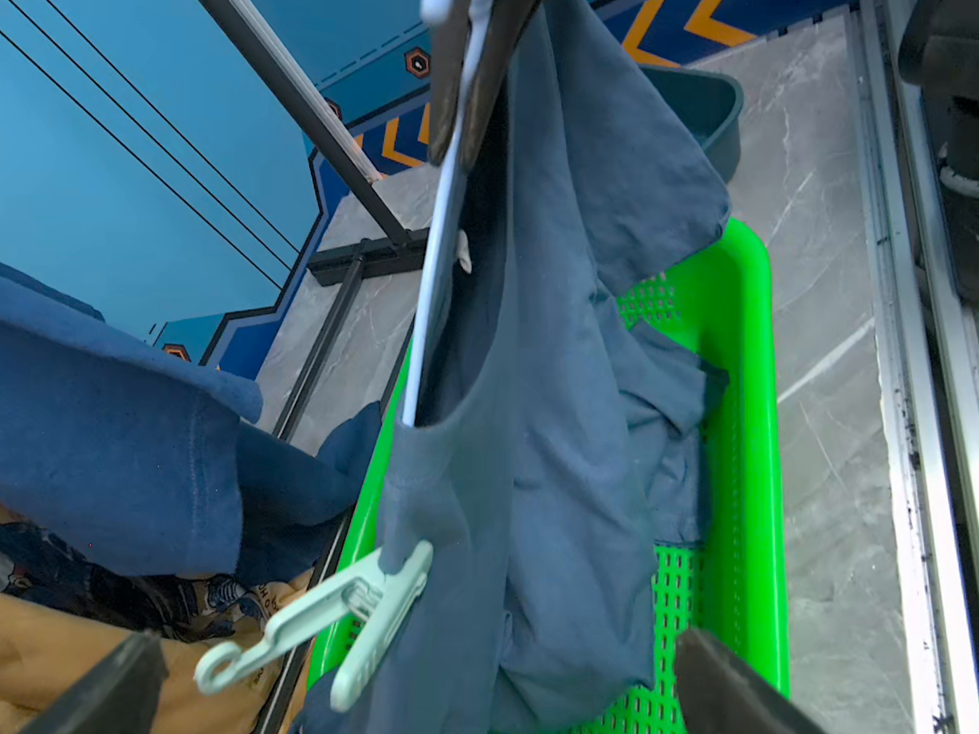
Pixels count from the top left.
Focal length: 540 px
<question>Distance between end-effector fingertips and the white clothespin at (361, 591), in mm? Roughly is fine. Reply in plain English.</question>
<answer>The white clothespin at (361, 591) is 85 mm away.</answer>
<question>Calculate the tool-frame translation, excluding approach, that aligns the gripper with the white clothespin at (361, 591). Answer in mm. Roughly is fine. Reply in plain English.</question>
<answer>It's 20 mm left and 55 mm down.</answer>
